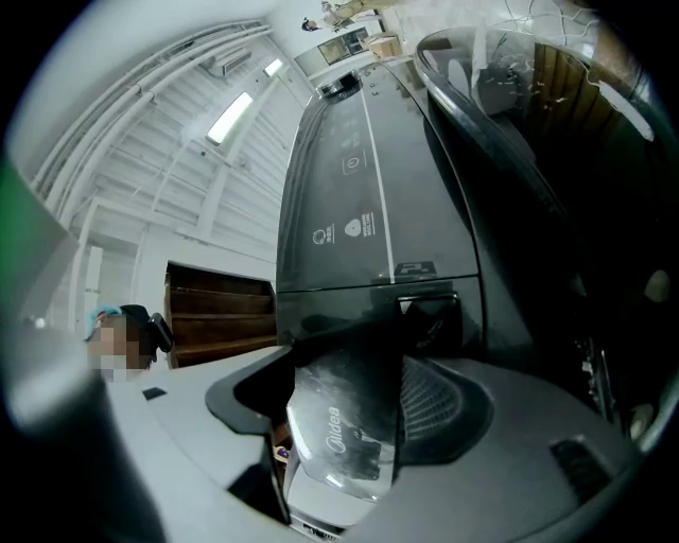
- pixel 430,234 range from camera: 7.6 cm
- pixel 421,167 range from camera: 7.8 cm
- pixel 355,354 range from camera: 8.7 cm
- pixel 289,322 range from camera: 10.4 cm
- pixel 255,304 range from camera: 168.9 cm
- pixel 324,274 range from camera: 9.9 cm
